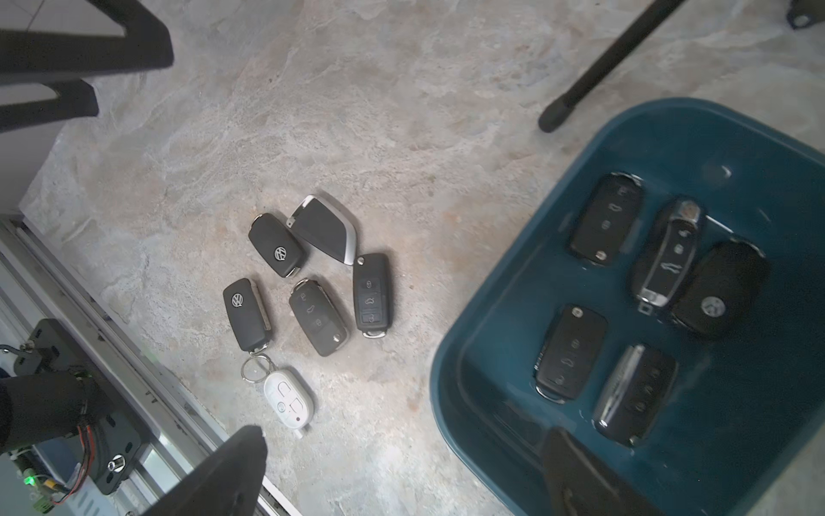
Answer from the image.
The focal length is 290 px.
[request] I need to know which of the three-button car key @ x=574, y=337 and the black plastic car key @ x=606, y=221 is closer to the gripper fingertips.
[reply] three-button car key
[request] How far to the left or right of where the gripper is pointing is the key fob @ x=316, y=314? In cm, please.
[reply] left by 8.0
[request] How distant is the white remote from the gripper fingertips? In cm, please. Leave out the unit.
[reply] 21.0
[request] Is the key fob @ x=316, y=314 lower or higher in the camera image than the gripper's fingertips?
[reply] higher
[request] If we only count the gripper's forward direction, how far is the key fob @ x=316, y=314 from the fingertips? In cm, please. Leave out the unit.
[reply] 15.6
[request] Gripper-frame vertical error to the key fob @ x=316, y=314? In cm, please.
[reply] down by 6.4
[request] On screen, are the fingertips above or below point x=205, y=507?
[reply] above
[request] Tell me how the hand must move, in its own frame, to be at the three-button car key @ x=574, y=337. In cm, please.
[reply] right by 12.6; down by 4.9; forward by 10.8
